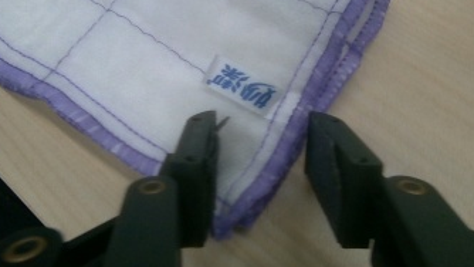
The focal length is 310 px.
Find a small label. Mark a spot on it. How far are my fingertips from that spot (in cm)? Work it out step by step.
Where the fingertips would meet: pixel (257, 139), depth ~ 11.2 cm
Small label: pixel (230, 80), depth ~ 11.6 cm
Forward = object depth - fingertip depth = 11.6 - 11.2 = 0.4 cm
Right of the fingertips ~ -1.0 cm
Down from the fingertips ~ -2.2 cm
Total distance = sqrt(forward**2 + right**2 + down**2) = sqrt(0.4**2 + (-1.0)**2 + (-2.2)**2) = 2.4 cm
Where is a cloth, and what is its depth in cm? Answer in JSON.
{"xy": [149, 33], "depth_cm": 12.7}
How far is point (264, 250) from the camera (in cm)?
10.0
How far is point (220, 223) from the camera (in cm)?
9.8
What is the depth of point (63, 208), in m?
0.109
